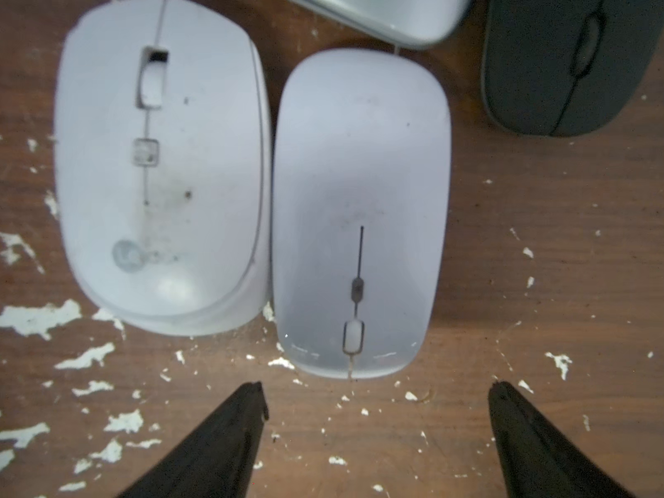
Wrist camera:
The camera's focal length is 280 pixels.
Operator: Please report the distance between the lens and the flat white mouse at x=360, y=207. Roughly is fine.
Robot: 0.09 m
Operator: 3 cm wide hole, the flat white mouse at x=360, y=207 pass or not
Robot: no
